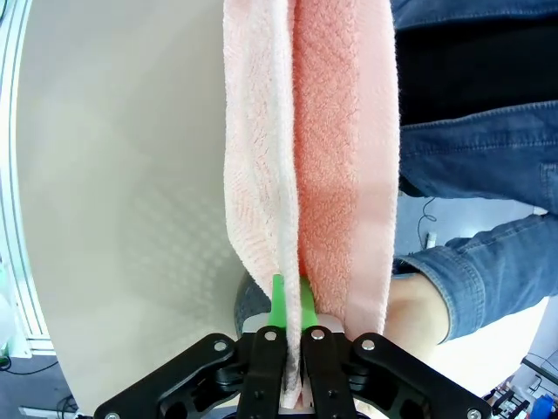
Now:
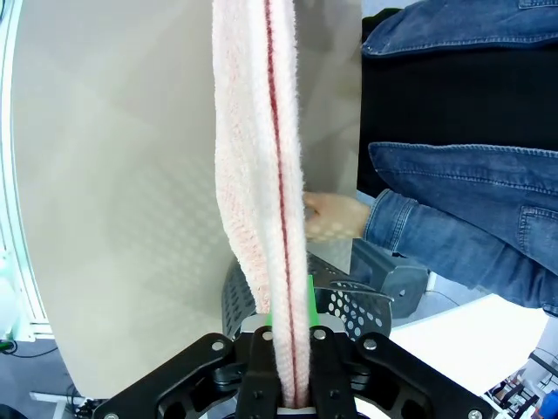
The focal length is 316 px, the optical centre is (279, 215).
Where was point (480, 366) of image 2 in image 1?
[477, 372]
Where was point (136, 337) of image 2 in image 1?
[143, 353]
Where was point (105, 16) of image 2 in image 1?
[118, 18]
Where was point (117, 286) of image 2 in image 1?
[125, 301]
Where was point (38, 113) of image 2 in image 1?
[44, 117]
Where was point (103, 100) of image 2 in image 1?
[114, 106]
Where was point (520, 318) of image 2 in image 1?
[514, 324]
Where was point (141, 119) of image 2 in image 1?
[155, 127]
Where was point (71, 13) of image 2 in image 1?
[82, 13]
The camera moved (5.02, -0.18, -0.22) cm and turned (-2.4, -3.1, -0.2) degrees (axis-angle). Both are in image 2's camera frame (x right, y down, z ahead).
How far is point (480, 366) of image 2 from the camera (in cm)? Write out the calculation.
Match in image 1: (477, 372)
Lens distortion: too large to triangulate
Depth by eye ≈ 96.1 cm
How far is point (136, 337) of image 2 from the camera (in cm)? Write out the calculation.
Match in image 1: (143, 353)
Lens distortion: too large to triangulate
Depth by eye ≈ 52.1 cm
